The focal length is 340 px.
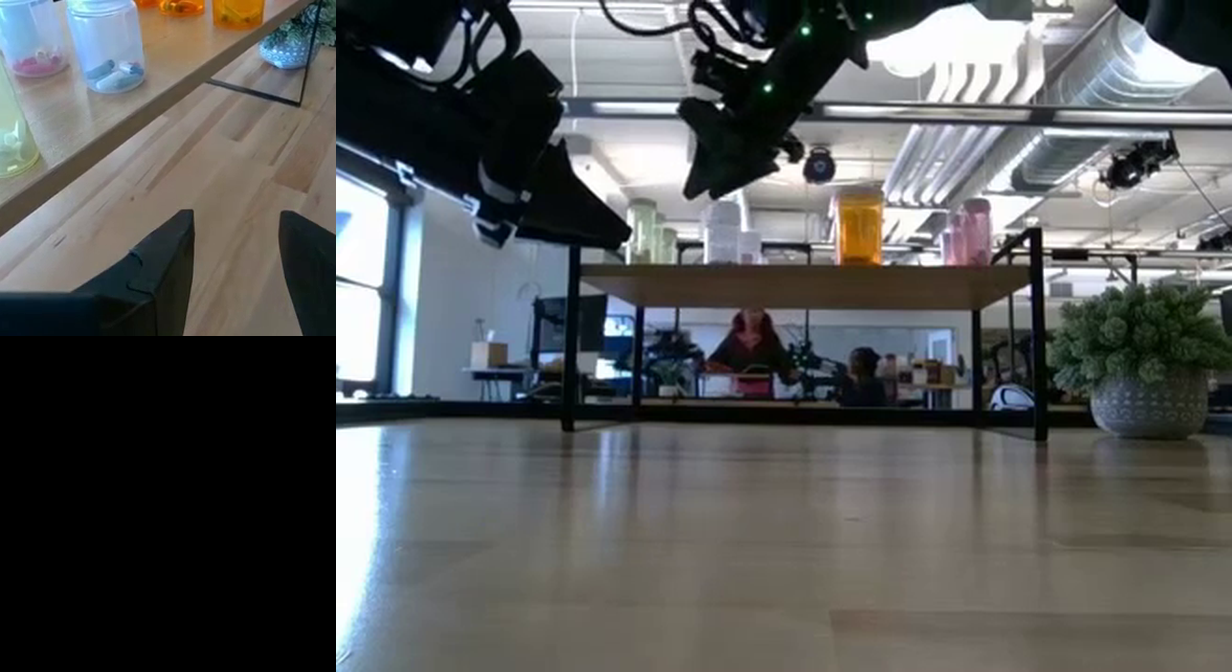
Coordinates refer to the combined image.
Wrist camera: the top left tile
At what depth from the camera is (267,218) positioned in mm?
295

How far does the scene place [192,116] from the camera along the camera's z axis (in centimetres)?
43.3

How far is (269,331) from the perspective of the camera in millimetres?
221

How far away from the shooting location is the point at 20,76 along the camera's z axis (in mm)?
213

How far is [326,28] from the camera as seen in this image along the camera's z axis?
436 mm

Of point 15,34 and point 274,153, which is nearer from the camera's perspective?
point 15,34

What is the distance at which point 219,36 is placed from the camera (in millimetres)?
242

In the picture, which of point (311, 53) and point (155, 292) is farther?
point (311, 53)

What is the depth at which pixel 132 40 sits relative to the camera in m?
0.174

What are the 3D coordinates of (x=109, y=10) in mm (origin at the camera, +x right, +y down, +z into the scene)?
(-26, -71, 158)

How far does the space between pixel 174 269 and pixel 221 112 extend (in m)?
0.380

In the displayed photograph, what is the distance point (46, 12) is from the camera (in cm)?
20.7

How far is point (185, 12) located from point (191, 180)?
15.5cm

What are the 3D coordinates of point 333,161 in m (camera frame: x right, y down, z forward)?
(0.175, -0.007, 0.340)

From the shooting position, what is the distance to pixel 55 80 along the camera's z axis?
0.205 m

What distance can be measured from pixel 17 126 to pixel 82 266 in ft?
0.569

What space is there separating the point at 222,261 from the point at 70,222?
5.58 inches

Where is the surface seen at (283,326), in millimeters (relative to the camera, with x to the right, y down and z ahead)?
(79, 108, 222)

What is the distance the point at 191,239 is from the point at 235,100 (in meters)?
0.389

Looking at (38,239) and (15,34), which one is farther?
(38,239)

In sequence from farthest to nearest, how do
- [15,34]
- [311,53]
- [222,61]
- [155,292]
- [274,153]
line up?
[311,53] → [274,153] → [222,61] → [15,34] → [155,292]

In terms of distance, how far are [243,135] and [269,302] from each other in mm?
206

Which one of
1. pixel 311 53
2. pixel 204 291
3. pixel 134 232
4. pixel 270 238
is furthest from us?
pixel 311 53
